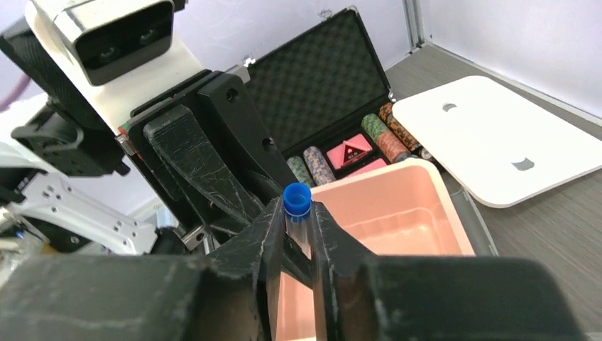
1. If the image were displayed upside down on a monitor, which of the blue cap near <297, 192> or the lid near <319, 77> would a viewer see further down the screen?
The lid
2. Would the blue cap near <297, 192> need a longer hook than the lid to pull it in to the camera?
No
